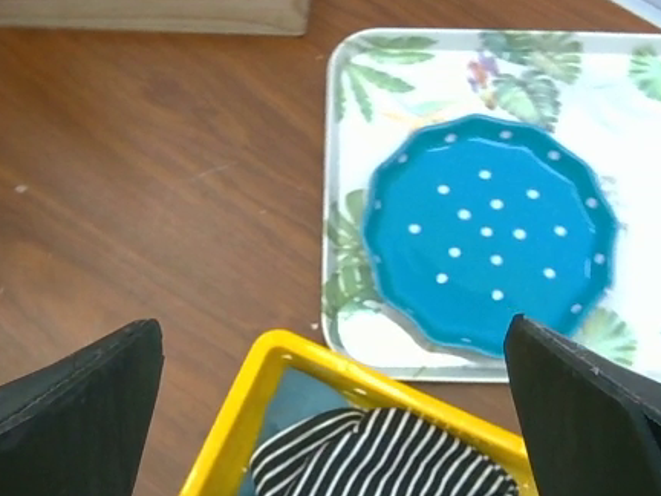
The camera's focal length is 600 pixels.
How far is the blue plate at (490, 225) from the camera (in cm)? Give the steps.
Actual size: about 19.0 cm
Opposite edges: (373, 269), (603, 199)
Size in pixels = sqrt((603 - 373)^2 + (269 - 199)^2) = 240 px
Depth = focal length * actual size / size in pixels = 600 * 19.0 / 240 = 47.5 cm
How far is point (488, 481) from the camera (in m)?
0.404
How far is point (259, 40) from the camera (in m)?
0.551
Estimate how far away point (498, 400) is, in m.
0.452
